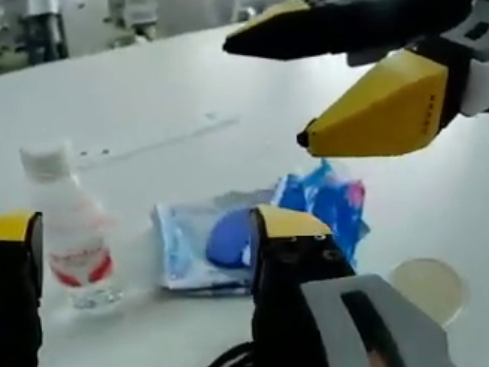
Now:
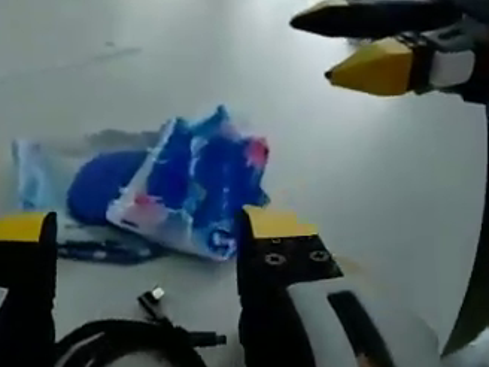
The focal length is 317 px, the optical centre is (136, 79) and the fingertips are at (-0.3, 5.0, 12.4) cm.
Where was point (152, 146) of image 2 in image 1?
[270, 201]
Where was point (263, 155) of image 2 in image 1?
[360, 196]
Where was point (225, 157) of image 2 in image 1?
[332, 201]
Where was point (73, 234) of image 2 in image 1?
[216, 278]
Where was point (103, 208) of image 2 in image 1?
[238, 254]
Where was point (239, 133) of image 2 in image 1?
[340, 179]
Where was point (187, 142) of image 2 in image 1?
[300, 193]
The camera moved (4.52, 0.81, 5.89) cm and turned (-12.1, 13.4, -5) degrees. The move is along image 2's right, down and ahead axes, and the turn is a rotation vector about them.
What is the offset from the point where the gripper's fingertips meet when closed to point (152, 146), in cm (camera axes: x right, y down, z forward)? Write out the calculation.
Match in image 1: (270, 201)
Lens distortion: too large to triangulate
Depth ≈ 30.6 cm
Right of the camera = (x − centre x) × depth / focal length = (152 − 136) × 30.6 / 317 = 1.5 cm
Down from the camera = (y − centre y) × depth / focal length = (146 − 79) × 30.6 / 317 = 6.5 cm
From the fingertips = (right, down, depth) − fingertips = (1.5, 6.5, 30.6) − (-0.3, 5.0, 12.4) = (1.8, 1.5, 18.2) cm
Is that point where the fingertips would close? no
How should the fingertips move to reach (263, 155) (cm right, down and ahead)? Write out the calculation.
Match in image 1: (360, 196)
Lens distortion: too large to triangulate
Depth ≈ 26.8 cm
Right of the camera ≈ 11.5 cm
Down from the camera ≈ 7.0 cm
From the fingertips = (right, down, depth) − fingertips = (11.5, 7.0, 26.8) − (-0.3, 5.0, 12.4) = (11.8, 2.0, 14.4) cm
Is that point where the fingertips would close? no
